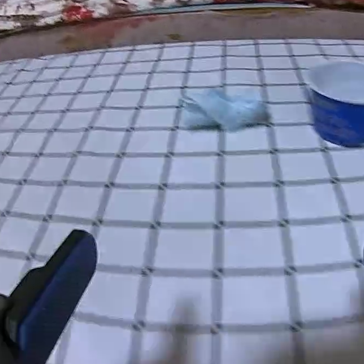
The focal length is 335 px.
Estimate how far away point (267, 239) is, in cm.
21.7
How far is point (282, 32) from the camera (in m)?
0.533
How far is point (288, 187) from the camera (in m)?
0.254
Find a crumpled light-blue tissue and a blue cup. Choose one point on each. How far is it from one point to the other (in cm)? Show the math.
Crumpled light-blue tissue: pixel (222, 107), depth ~ 30.1 cm
Blue cup: pixel (351, 105), depth ~ 25.8 cm
Difference in the image plane ~ 10.5 cm
Depth difference = 30.1 - 25.8 = 4.3 cm
Straight-line distance = sqrt(difference in the image plane**2 + depth difference**2) = sqrt(10.5**2 + 4.3**2) = 11.3 cm
